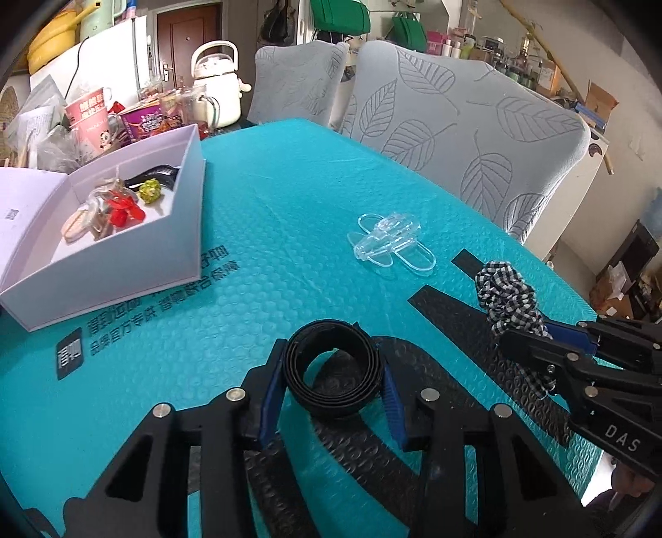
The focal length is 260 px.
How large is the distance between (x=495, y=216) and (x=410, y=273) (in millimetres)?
256

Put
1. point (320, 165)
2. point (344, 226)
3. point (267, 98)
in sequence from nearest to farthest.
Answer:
point (344, 226) < point (320, 165) < point (267, 98)

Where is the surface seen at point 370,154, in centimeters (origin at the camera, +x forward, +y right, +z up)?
(29.3, 5.3, 16.1)

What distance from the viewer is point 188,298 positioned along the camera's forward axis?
15.4 cm

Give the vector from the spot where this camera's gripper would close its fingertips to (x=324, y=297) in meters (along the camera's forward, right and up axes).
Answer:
(0.032, -0.003, 0.024)

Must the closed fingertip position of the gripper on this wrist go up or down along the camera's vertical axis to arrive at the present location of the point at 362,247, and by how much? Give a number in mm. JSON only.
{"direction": "up", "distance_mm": 58}

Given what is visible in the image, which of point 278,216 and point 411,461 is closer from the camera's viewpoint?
point 411,461

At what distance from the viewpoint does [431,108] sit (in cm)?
33.6

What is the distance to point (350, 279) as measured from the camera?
0.569 feet

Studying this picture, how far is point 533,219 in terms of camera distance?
0.927 feet

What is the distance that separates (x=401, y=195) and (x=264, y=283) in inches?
6.49

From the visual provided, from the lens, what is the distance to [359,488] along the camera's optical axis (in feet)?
0.301

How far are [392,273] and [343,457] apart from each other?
12.6 centimetres

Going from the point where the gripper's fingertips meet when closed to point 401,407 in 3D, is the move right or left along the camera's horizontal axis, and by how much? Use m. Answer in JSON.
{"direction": "right", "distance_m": 0.024}

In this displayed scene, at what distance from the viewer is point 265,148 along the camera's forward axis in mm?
301

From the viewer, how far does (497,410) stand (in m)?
0.062

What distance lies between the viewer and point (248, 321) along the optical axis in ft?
0.483

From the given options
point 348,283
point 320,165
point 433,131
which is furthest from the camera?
point 433,131

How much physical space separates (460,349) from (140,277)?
8.67 inches

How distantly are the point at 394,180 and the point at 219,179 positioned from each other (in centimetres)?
19.7

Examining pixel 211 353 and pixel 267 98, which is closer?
pixel 211 353

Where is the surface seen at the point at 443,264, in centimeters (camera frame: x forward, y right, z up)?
(18.9, 9.1, 1.3)

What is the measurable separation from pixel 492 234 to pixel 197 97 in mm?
445

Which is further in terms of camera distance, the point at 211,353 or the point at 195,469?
the point at 211,353

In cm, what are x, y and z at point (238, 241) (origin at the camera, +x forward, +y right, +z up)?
(19.1, -7.2, 3.1)

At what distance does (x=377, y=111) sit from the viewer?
1.276 feet

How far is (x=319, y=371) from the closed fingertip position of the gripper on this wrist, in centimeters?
1.5
